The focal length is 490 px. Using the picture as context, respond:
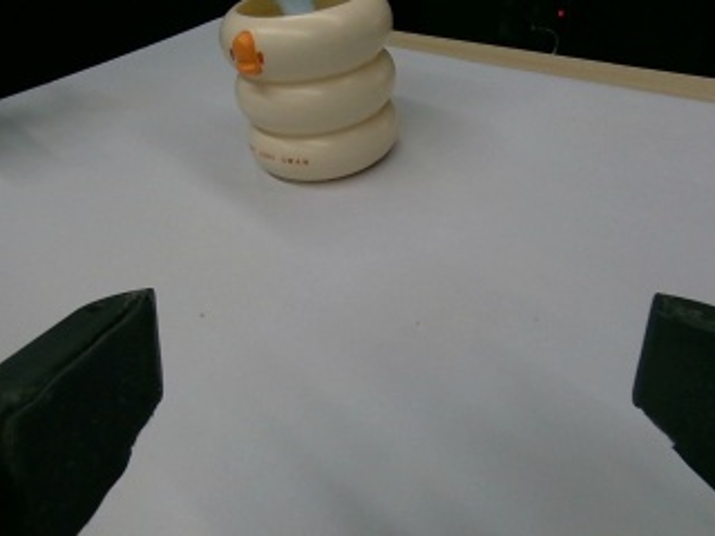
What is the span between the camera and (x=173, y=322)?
0.783ft

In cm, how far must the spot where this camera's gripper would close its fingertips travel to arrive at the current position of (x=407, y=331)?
10.8

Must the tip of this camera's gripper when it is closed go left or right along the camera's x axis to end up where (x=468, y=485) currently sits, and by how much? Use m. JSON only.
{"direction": "right", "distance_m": 0.031}

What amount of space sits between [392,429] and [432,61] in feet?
1.22

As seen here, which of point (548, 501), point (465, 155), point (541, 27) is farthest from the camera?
point (541, 27)

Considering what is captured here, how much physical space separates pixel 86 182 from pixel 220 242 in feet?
0.50

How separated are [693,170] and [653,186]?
2.9cm

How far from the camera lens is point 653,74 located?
408mm

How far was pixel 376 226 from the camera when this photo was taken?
10.91 inches

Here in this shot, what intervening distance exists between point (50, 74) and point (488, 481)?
2.291 ft

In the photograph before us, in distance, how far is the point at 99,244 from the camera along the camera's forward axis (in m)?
0.30

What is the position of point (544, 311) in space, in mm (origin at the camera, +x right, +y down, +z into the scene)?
(83, 19, 217)

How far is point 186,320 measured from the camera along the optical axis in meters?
0.24

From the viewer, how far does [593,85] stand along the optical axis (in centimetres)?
37.7

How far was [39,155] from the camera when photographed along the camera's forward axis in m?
0.40

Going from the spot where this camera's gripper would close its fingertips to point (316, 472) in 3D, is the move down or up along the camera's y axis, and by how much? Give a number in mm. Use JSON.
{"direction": "down", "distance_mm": 67}

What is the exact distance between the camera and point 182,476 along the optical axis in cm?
17.9

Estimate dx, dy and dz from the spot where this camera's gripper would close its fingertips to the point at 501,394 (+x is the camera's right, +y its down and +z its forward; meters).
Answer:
(0.049, 0.042, 0.077)

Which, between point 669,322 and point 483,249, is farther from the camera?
point 483,249

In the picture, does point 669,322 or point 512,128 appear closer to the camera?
point 669,322

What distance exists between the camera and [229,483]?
17.5cm

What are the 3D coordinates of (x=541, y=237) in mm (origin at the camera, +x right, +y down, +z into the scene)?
(95, -16, 253)

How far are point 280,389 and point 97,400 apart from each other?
5.44 inches

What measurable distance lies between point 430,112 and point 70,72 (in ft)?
1.69

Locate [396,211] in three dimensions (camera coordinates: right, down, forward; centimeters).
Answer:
(2.3, -3.3, 28.6)

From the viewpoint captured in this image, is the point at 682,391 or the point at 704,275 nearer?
the point at 682,391

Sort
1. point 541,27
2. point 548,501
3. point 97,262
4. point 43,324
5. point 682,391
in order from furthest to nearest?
point 541,27 > point 97,262 > point 43,324 > point 548,501 > point 682,391
